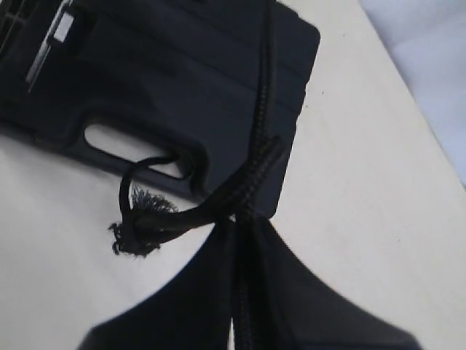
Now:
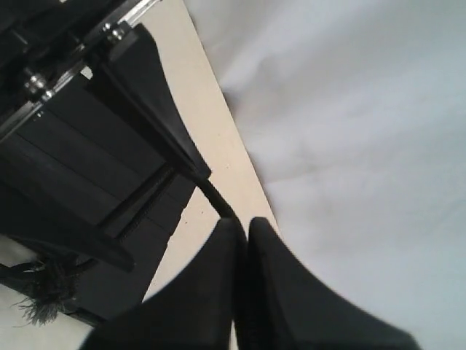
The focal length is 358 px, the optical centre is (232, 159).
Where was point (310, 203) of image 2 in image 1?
[460, 58]
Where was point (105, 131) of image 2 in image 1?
[205, 4]
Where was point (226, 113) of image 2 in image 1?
out of view
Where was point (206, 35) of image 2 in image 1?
out of view
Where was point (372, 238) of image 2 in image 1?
out of view
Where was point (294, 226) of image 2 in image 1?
[437, 93]
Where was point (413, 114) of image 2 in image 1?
out of view
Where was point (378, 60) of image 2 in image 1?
out of view
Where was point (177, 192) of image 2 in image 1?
[297, 66]
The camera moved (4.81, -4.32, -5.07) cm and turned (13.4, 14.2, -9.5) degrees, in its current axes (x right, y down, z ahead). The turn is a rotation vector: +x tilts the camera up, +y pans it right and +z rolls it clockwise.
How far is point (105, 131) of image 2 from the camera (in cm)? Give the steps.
Same point in image 1: (205, 4)
Lens distortion: small
Without the rotation = (205, 4) rotated by (-13.4, -14.2, 9.5) degrees = (137, 82)
Parallax in y = 82 - 131 = -49 px
Pixels from centre = 82 - 159 = -77 px
Depth = (focal length × move down - pixels from centre × move ahead) / parallax = (358 × (-4.32) - (-77) × (-5.07)) / (-49) = (-1546.56 - 390.39) / (-49) = -1936.95 / (-49) = 39.5 cm
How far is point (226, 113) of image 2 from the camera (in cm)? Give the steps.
Same point in image 1: out of view, so can't triangulate
Depth by eye ≈ 63.9 cm
